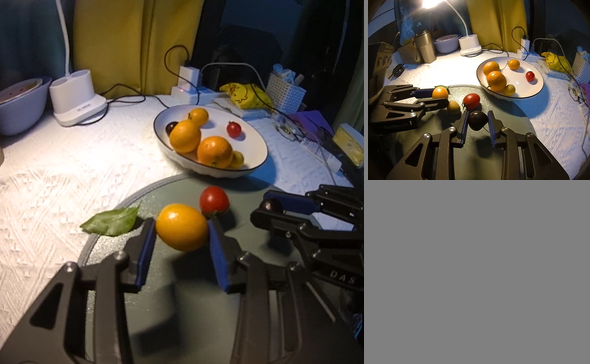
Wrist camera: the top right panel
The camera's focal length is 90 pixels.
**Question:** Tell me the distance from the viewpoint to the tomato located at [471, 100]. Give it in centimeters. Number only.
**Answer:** 15.1

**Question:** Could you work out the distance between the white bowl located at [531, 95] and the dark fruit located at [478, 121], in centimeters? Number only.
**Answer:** 11.0

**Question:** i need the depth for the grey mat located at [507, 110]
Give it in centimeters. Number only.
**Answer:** 15.6

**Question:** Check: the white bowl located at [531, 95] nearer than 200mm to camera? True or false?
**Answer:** True

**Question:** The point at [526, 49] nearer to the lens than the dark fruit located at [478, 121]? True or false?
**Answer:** False

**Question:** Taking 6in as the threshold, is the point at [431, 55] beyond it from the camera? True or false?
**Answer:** True

